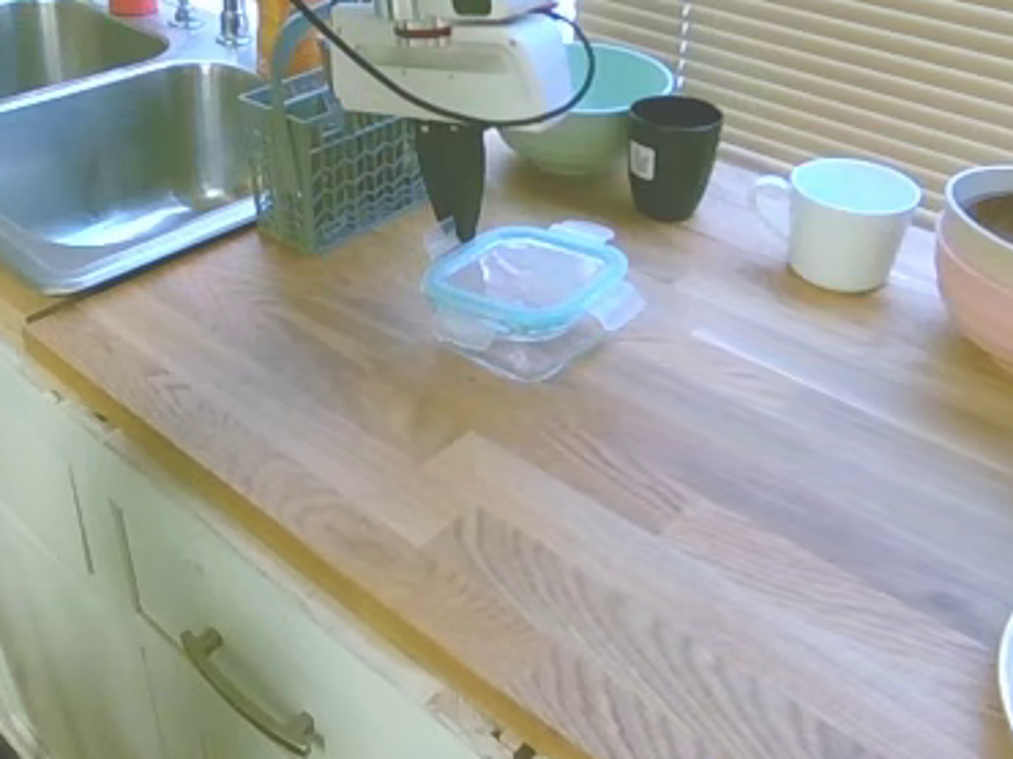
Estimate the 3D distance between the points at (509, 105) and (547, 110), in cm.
2.9
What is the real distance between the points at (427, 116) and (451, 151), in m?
0.032
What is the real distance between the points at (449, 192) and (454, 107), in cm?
7.7
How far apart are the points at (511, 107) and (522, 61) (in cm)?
3.9
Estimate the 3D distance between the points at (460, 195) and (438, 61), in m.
0.104
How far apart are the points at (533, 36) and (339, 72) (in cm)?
18.7
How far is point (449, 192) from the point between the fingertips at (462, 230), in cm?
3.6
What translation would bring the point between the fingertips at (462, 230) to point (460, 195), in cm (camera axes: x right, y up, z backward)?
-0.2, 2.6, 2.8
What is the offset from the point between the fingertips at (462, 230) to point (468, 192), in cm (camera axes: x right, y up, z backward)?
0.4, 2.8, 2.8
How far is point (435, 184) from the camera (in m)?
0.813
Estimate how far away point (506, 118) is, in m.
0.734
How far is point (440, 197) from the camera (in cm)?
81.5
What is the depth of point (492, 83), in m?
0.730
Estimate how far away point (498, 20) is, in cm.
69.1
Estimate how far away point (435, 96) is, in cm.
76.9
